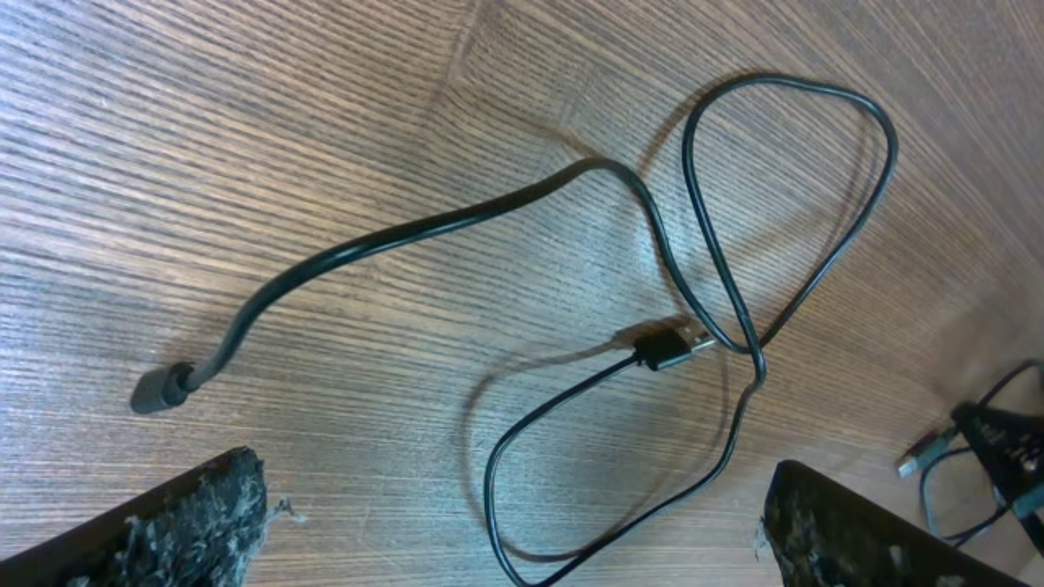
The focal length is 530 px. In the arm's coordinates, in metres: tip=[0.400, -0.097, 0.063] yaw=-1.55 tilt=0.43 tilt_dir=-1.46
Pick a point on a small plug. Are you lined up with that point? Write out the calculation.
Small plug: at (160, 392)
Where the gripper would land: (412, 311)
Gap right in the image ≈ -0.067 m
Gap up in the image ≈ -0.011 m
Image right, in the arm's axes = (cos(yaw), sin(yaw)) = (cos(-1.55), sin(-1.55)) = (0.021, -1.000)
Image up, in the arm's axes = (-sin(yaw), cos(yaw)) = (1.000, 0.021)
Move = gap right · image right + gap up · image up = -0.067 · (0.021, -1.000) + (-0.011) · (1.000, 0.021) = (-0.012, 0.067) m
Target = tip + move = (0.400, -0.097) + (-0.012, 0.067) = (0.388, -0.030) m
Length of the move = √((-0.012)² + 0.067²) = 0.068 m
Lined up (within 0.02 m)? 0.068 ≥ 0.02, so no
